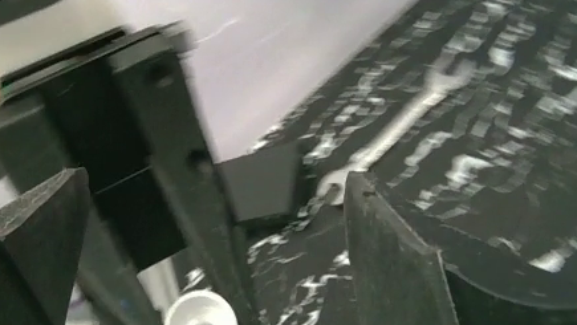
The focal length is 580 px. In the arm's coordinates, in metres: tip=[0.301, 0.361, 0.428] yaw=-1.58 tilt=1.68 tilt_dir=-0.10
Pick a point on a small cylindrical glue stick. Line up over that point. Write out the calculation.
Small cylindrical glue stick: pixel (202, 324)
Spot straight below the gripper: below the image
Offset right in the image: about -0.024 m
Offset up in the image: about -0.021 m, ignoring height (the point only appears above the landing spot because of the viewpoint)
Image right, in the arm's axes = (cos(yaw), sin(yaw)) = (cos(-1.58), sin(-1.58)) = (-0.009, -1.000)
Image up, in the arm's axes = (-sin(yaw), cos(yaw)) = (1.000, -0.009)
Move = offset right * image right + offset up * image up = -0.024 * (-0.009, -1.000) + (-0.021) * (1.000, -0.009) = (-0.021, 0.024) m
Target = tip + move = (0.301, 0.361) + (-0.021, 0.024) = (0.280, 0.385) m
Length of the move = sqrt((-0.021)^2 + 0.024^2) = 0.032 m
Lined up before the move (within 0.02 m)? 0.032 >= 0.02, so no
